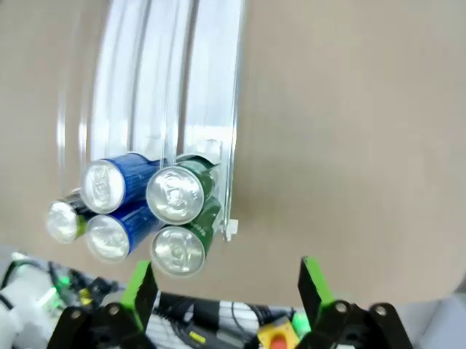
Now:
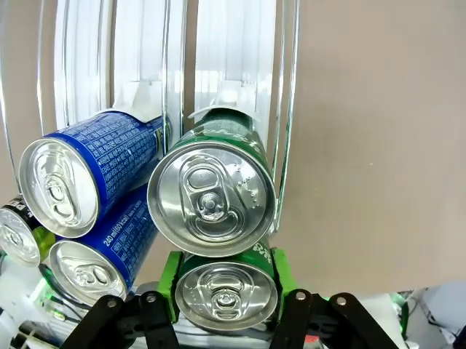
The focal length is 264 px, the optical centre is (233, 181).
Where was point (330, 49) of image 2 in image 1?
[273, 117]
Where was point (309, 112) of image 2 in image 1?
[258, 161]
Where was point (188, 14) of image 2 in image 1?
[182, 96]
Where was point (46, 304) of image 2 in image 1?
[53, 311]
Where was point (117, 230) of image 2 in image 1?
[129, 216]
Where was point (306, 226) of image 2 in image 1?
[260, 244]
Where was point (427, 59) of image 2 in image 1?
[352, 117]
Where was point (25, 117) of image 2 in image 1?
[67, 151]
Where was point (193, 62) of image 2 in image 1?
[183, 127]
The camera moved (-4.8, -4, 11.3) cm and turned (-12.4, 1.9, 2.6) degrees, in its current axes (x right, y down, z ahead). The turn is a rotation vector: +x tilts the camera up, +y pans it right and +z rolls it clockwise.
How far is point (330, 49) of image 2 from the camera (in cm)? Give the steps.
Match in image 1: (273, 117)
Lens distortion: too large to triangulate
Depth ~ 19.7 cm
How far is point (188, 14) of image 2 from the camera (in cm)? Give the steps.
Match in image 1: (182, 96)
Lens distortion: too large to triangulate
Depth ~ 18.6 cm
